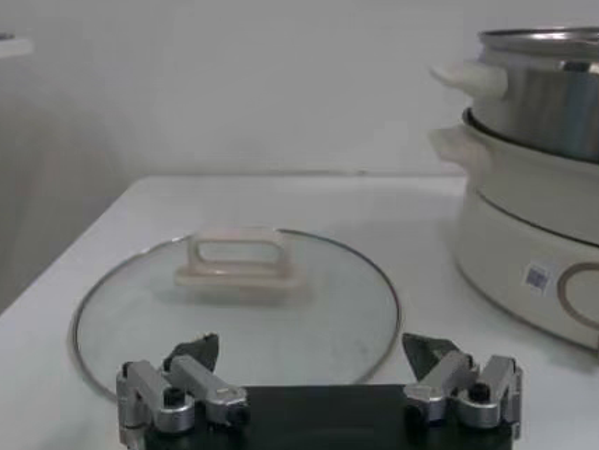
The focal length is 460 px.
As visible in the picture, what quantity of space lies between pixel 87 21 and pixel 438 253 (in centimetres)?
57.5

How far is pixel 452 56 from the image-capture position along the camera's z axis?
2.151ft

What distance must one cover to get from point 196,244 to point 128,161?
15.98 inches

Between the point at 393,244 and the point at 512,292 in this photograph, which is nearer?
the point at 512,292

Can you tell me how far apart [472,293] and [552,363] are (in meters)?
0.098

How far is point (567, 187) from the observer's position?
12.65 inches

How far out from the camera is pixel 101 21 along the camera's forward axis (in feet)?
2.133

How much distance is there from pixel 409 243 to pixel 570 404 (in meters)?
0.242

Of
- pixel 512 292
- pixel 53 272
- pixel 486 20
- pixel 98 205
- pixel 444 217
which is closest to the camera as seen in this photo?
pixel 512 292

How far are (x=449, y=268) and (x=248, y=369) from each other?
0.243m

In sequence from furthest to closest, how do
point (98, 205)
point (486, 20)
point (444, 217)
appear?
point (98, 205)
point (486, 20)
point (444, 217)

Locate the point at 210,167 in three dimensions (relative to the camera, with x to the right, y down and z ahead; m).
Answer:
(-0.143, -0.091, 0.736)

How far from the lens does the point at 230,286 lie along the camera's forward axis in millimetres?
403

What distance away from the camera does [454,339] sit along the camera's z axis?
373 mm

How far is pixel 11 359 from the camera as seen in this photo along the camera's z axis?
13.67 inches

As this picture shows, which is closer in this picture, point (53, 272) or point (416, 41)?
point (53, 272)

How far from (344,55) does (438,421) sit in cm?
59.4

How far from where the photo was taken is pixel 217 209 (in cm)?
61.4

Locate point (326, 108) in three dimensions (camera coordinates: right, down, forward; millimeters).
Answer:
(40, -173, 692)

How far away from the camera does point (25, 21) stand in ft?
2.141

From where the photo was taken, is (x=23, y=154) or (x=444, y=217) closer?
(x=444, y=217)

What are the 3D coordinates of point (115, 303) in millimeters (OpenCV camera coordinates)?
(-168, 71, 412)

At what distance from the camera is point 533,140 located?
1.094 ft
